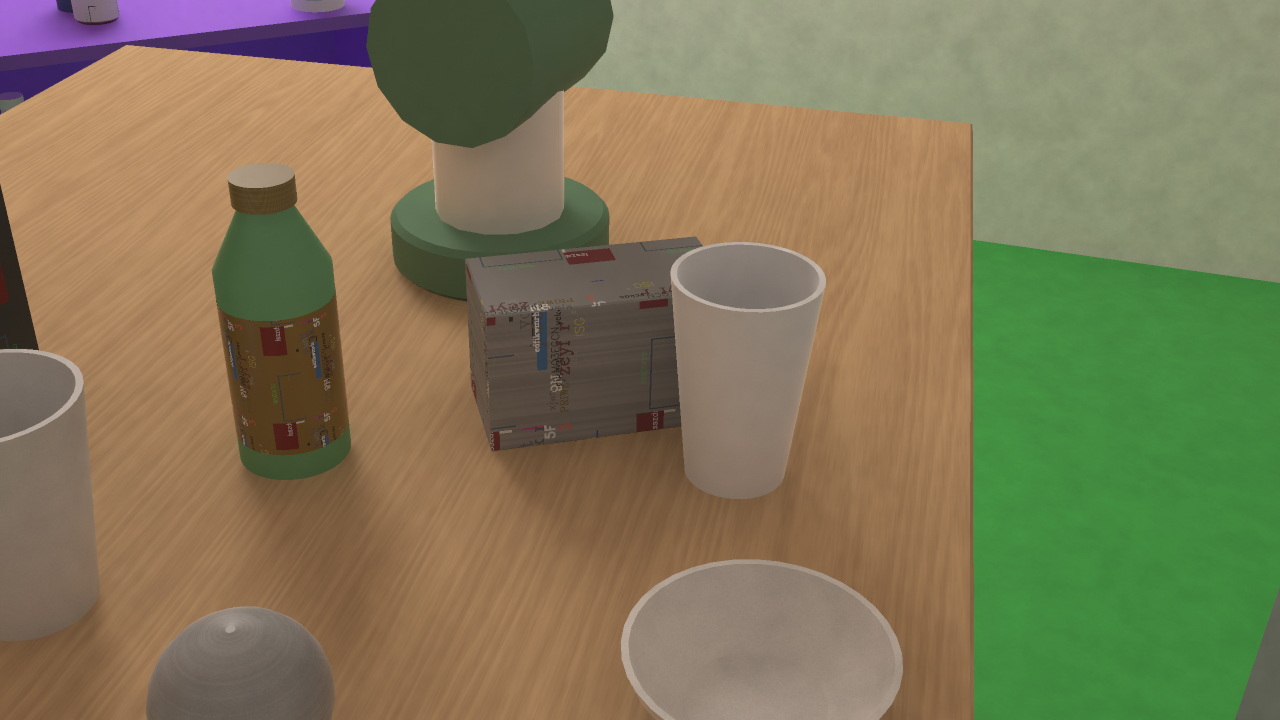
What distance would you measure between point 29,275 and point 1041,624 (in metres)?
1.489

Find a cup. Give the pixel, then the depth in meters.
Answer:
[742,360], 0.618 meters

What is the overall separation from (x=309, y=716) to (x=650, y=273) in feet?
1.004

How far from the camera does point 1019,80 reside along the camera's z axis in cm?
282.4

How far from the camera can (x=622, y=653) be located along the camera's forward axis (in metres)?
0.523

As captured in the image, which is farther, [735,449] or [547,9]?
[547,9]

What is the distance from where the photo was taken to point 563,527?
0.645 meters

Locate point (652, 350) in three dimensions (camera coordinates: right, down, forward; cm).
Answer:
(0.6, -0.5, 69.3)

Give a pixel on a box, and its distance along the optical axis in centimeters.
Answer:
(574, 342), 67.8 centimeters

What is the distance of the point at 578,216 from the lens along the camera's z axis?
870 mm

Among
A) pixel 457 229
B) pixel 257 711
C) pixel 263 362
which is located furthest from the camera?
pixel 457 229

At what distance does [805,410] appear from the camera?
29.13 inches

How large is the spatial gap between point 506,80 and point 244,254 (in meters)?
0.212

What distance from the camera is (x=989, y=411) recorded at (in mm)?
2401

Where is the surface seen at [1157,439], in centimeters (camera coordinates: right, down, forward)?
(89.5, 13.7, 233.5)

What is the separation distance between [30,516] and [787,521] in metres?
0.335

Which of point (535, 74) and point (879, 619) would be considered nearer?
point (879, 619)

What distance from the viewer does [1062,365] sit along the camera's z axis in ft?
8.358

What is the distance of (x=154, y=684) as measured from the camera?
478 millimetres
